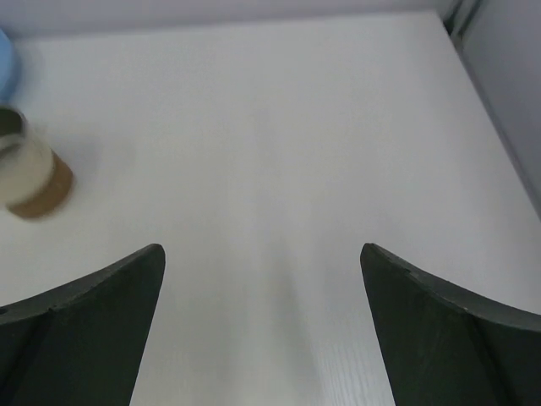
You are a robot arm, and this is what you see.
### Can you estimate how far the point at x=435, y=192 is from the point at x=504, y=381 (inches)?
Around 10.5 inches, point to point.

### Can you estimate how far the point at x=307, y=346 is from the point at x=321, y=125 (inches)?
Around 8.1 inches, point to point.

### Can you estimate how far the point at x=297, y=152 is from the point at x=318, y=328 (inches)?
Around 6.3 inches, point to point.

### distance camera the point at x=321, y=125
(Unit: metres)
Depth: 0.332 metres.

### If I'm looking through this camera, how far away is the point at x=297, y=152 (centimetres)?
Depth: 31.8 centimetres.

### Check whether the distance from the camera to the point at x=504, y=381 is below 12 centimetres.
yes

